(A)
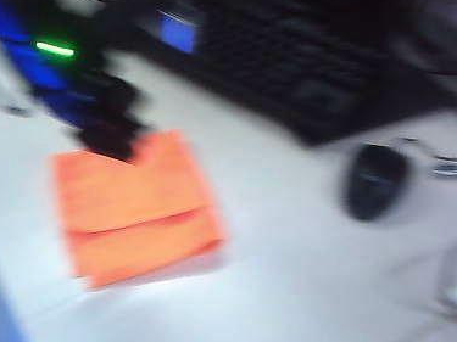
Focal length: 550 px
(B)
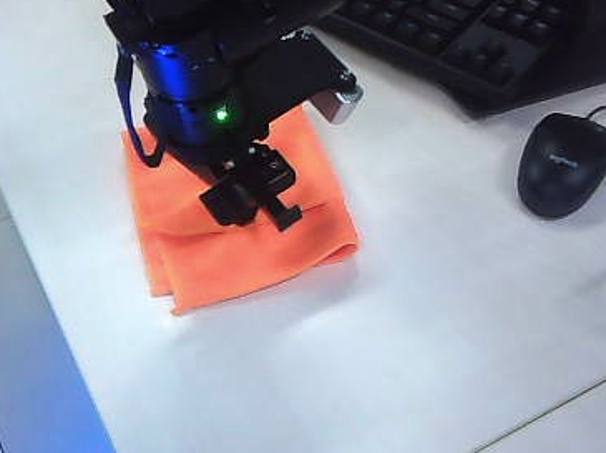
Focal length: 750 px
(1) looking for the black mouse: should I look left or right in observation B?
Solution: right
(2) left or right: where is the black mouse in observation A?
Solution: right
